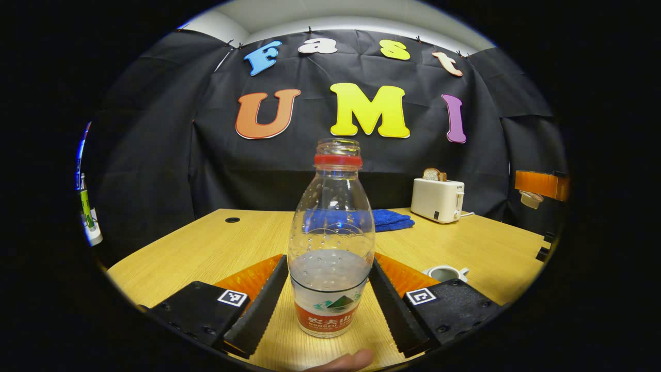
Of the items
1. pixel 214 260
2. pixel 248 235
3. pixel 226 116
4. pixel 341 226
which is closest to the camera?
pixel 341 226

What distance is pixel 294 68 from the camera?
0.581 metres

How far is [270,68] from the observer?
574 mm

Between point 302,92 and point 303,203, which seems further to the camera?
point 302,92

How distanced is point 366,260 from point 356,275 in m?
0.014

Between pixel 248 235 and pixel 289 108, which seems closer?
pixel 248 235

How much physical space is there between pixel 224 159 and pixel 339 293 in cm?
67.5

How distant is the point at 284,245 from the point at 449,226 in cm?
46.5

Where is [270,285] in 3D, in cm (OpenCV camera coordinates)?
(-4.1, 7.4, 8.9)

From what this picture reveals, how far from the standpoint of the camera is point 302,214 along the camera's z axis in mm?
103

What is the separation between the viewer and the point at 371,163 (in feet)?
1.933

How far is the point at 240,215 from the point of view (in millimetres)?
506

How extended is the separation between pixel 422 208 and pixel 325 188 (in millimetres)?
532

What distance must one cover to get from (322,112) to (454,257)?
66.2cm

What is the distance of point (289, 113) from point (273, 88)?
19.4cm

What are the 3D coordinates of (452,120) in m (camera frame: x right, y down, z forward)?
(0.565, -0.363, 0.548)

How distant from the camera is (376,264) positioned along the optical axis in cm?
12.0

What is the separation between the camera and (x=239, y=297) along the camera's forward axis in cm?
6.1

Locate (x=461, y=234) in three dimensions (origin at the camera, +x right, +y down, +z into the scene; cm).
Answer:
(35.8, 14.0, 32.8)

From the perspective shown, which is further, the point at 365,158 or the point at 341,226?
the point at 365,158

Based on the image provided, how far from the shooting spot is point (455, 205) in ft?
1.343

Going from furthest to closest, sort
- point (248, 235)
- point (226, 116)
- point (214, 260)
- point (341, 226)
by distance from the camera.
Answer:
point (226, 116) > point (248, 235) > point (214, 260) > point (341, 226)

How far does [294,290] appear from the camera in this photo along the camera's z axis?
10.5 centimetres
